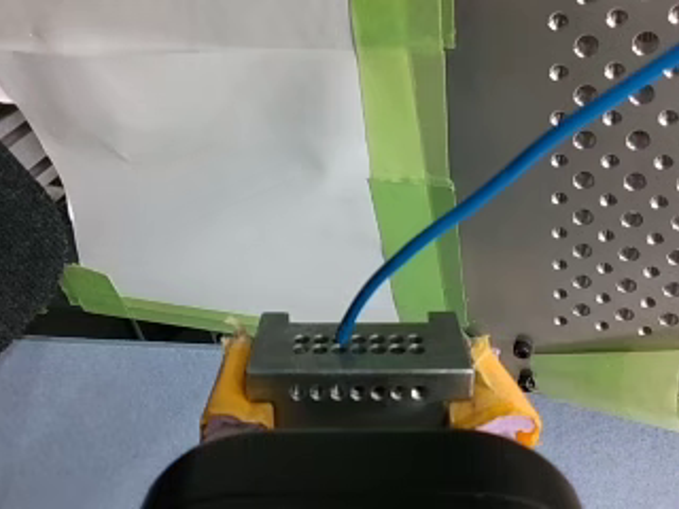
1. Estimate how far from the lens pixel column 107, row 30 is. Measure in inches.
roughly 13.6 inches
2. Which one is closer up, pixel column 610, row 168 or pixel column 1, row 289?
pixel column 610, row 168
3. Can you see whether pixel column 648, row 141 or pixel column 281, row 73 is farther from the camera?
pixel column 281, row 73
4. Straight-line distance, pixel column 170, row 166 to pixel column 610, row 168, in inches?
roughly 9.7 inches
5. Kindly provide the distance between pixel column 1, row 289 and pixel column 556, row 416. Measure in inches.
roughly 15.2 inches
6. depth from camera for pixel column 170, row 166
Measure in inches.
roughly 15.3 inches
